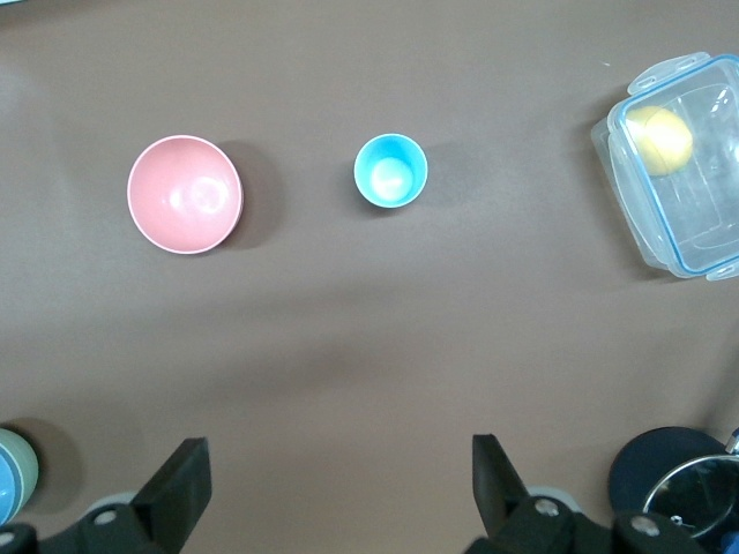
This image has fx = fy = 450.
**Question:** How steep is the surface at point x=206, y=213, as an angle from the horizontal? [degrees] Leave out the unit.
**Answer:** 7

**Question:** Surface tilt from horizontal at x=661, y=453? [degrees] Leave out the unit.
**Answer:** 86

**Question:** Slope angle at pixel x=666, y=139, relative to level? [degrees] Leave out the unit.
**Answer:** 14

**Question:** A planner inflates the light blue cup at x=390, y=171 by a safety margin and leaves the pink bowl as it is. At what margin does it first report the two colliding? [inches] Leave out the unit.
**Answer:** 5.3

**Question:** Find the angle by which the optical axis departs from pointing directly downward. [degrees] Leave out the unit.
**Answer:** 7

